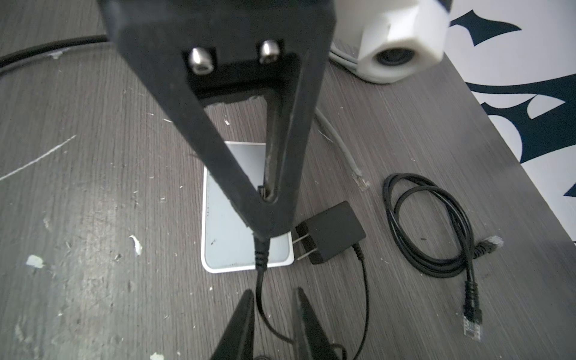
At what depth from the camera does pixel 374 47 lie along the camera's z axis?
9.4 centimetres

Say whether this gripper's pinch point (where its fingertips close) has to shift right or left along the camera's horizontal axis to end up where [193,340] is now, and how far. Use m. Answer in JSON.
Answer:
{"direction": "left", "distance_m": 0.057}

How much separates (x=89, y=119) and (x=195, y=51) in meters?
0.201

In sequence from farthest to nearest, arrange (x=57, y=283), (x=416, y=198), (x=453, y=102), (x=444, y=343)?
(x=453, y=102) > (x=416, y=198) > (x=444, y=343) > (x=57, y=283)

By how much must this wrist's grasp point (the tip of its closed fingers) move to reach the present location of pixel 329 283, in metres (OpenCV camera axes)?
(0.049, 0.035, 0.086)

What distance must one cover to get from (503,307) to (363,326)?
174 millimetres

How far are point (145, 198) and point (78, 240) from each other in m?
0.050

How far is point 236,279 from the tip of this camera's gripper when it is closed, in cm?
8.0

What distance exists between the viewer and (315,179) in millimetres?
220

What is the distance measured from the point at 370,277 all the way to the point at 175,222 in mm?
184

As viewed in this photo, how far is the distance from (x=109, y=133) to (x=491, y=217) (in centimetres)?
45.0

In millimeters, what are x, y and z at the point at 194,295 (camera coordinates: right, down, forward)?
(-62, 81, 154)

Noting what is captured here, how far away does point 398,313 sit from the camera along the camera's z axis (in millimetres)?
185

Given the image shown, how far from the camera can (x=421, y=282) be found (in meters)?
0.204

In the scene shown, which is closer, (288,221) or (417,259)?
(288,221)

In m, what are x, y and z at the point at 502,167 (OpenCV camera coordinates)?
(0.348, -0.021, 0.309)

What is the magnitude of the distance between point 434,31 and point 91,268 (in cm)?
24.2

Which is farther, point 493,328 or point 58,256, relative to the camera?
point 493,328

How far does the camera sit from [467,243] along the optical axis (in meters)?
0.218

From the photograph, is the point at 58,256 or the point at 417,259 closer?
the point at 58,256

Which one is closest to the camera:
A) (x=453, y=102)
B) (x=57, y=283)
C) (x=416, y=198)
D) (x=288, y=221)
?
(x=288, y=221)

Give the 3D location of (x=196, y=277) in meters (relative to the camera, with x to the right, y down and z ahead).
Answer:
(-0.062, 0.070, 0.159)

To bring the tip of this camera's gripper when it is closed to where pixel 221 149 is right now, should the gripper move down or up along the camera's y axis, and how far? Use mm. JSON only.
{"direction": "up", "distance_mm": 61}

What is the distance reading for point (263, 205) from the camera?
8.0 centimetres

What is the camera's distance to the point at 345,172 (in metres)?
0.233

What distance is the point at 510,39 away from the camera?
352mm

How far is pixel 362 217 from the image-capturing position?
21.6 centimetres
